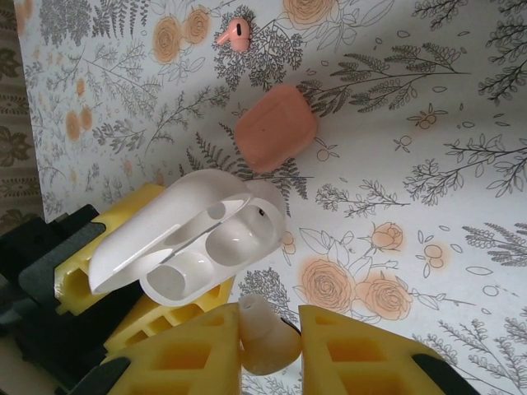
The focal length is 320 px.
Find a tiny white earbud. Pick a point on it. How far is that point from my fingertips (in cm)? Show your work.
Where the fingertips would meet: at (270, 319), depth ≈ 9.3 cm
Tiny white earbud: at (263, 325), depth ≈ 8.2 cm
Forward = object depth - fingertip depth = 8.2 - 9.3 = -1.1 cm
Right of the fingertips ≈ -0.2 cm
Down from the fingertips ≈ -0.3 cm
Straight-line distance = sqrt(forward^2 + right^2 + down^2) = sqrt((-1.1)^2 + (-0.2)^2 + (-0.3)^2) = 1.2 cm
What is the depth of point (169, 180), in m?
0.312
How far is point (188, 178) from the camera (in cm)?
8.8
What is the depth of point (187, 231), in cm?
9.8
